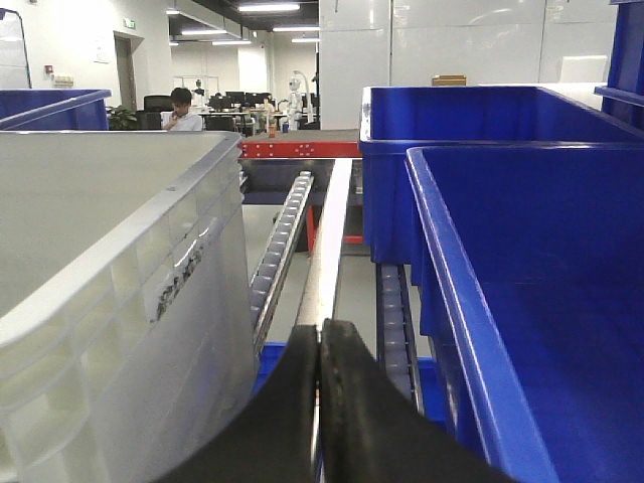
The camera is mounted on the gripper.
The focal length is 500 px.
If you measured straight from the point at (482, 230) to the point at (628, 140) with a ruler, what would you get? Tell me briefly. I'd say 0.212 meters.
For this photo, is the point at (482, 230) or the point at (51, 230) closer to the camera? Tell me briefly. The point at (51, 230), it seems.
Which is at less depth: the point at (614, 268) or the point at (243, 423)? Tell me briefly. The point at (243, 423) is in front.
Looking at this photo, what's the depth of the point at (628, 140)? Tell me briefly. Around 0.607 meters.
